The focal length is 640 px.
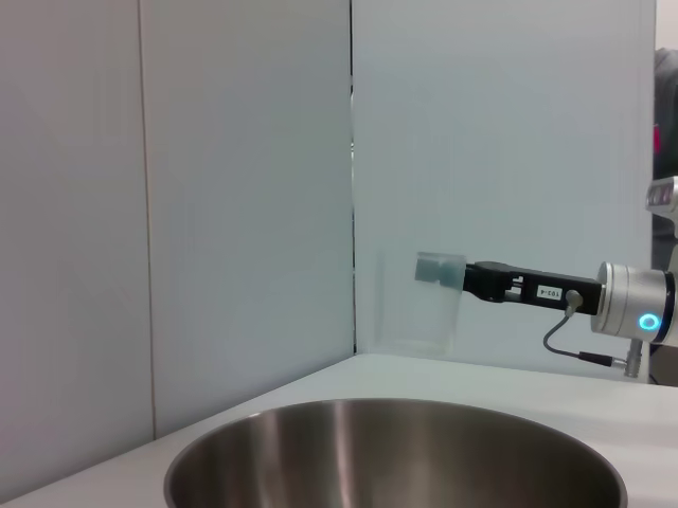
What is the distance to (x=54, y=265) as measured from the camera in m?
0.536

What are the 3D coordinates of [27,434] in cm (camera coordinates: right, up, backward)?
(-24.3, -14.2, -52.0)

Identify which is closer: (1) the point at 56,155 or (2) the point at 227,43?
(1) the point at 56,155

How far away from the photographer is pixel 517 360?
0.862 metres

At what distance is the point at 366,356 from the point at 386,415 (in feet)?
1.807

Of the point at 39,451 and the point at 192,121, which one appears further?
the point at 192,121

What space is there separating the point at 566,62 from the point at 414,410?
0.568 metres

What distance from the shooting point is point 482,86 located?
33.67 inches

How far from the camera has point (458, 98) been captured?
873 millimetres

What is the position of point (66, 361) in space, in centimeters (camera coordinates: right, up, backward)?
(-22.4, -8.9, -54.9)

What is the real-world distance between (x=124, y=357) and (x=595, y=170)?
0.583 metres

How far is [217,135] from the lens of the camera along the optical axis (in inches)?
27.63

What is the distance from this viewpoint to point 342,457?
0.402 m

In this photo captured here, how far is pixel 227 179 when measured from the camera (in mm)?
718

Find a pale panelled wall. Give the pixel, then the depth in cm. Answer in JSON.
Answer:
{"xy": [244, 191], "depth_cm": 74.4}

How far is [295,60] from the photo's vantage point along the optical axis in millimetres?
825

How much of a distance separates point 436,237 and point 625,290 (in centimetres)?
39.9

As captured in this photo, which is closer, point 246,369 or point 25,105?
point 25,105

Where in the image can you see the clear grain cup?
(422,309)
